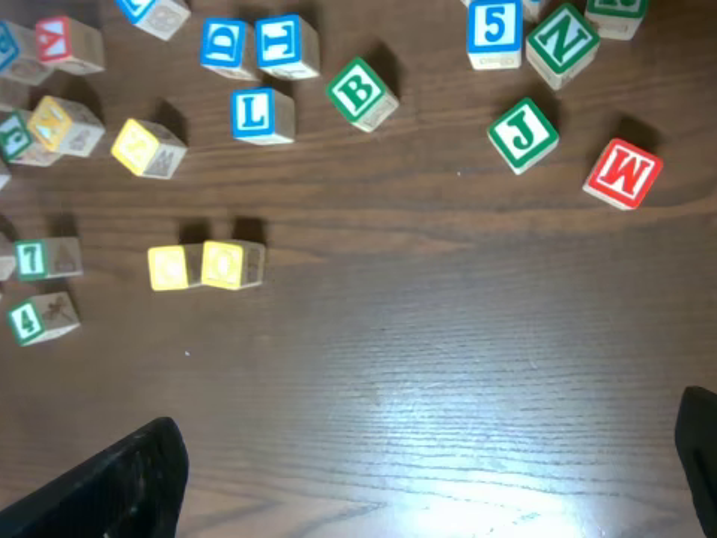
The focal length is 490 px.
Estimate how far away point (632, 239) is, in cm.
29.4
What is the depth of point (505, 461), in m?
0.323
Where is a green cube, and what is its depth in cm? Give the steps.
Position in the image: (523, 133)
Edge pixels: (505, 113), (541, 159)
Apparent size = √((541 - 505)² + (159 - 113)²) = 58 px
Physical size ≈ 3.3 cm
Distance = focal length · physical size / apparent size = 490 · 3.3 / 58 = 27.9 cm
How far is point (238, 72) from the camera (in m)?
0.321
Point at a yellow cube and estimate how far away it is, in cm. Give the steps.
Position in the image: (233, 259)
Edge pixels: (202, 265), (263, 265)
Apparent size = 263 - 202 = 61 px
Physical size ≈ 4.1 cm
Distance = focal length · physical size / apparent size = 490 · 4.1 / 61 = 32.9 cm
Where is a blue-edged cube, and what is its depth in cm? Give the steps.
Position in the image: (260, 106)
Edge pixels: (230, 116), (293, 116)
Apparent size = 293 - 230 = 63 px
Physical size ≈ 4.0 cm
Distance = focal length · physical size / apparent size = 490 · 4.0 / 63 = 31.1 cm
